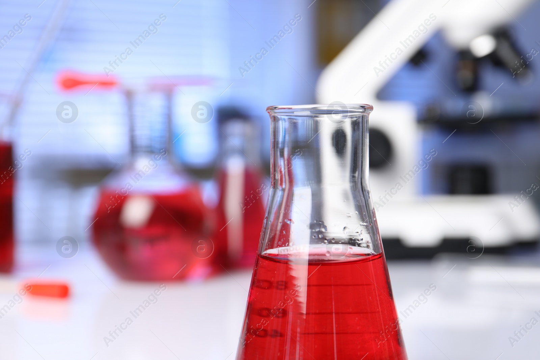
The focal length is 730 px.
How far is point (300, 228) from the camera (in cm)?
25.3
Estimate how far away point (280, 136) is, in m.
0.255
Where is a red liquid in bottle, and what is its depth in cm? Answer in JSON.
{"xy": [156, 236], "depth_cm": 37.9}
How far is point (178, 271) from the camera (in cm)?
39.3
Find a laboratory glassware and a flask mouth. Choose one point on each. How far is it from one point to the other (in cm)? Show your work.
Laboratory glassware: at (150, 193), depth ≈ 38.9 cm
Flask mouth: at (321, 109), depth ≈ 24.8 cm
Gap in the image plane ≈ 8.8 cm
Depth gap = 38.9 − 24.8 = 14.1 cm
Distance = √(gap in the image plane² + depth gap²) = √(8.8² + 14.1²) = 16.6 cm
